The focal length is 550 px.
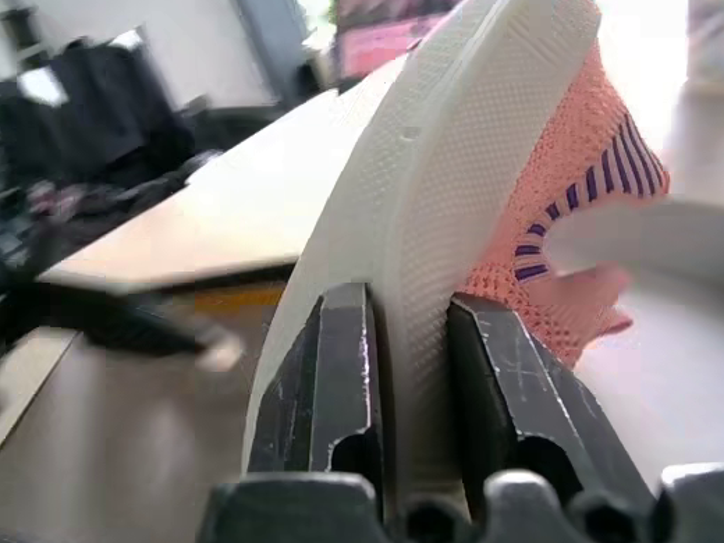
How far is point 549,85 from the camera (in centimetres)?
10.8

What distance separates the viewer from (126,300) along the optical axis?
185 mm

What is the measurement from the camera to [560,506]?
6.1 cm

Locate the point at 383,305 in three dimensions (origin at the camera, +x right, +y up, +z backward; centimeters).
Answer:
(0.3, -0.5, -8.5)

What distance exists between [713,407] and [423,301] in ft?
0.519

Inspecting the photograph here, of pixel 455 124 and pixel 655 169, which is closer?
pixel 455 124

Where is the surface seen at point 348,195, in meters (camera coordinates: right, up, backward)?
(-0.003, 0.015, -0.111)

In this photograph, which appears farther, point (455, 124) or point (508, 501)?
point (455, 124)

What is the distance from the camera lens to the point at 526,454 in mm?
63

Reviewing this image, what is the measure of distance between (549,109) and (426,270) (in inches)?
1.81

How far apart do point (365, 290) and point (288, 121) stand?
2.140 ft

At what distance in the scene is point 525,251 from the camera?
0.415 ft

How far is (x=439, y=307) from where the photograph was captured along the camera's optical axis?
0.287ft

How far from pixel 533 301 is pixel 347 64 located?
0.813 meters

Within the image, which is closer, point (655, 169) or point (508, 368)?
point (508, 368)

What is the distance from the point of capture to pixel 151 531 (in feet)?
0.622

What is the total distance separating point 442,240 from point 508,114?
30 millimetres

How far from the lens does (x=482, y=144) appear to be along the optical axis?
0.327 ft

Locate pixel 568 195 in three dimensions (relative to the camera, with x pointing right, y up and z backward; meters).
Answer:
(0.050, 0.018, -0.132)

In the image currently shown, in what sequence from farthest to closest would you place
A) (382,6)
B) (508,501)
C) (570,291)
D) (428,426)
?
(382,6) > (570,291) > (428,426) > (508,501)

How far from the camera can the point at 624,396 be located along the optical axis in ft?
0.665

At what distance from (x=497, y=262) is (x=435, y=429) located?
0.137ft

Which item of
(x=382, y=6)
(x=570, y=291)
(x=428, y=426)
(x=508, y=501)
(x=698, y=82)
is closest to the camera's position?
(x=508, y=501)
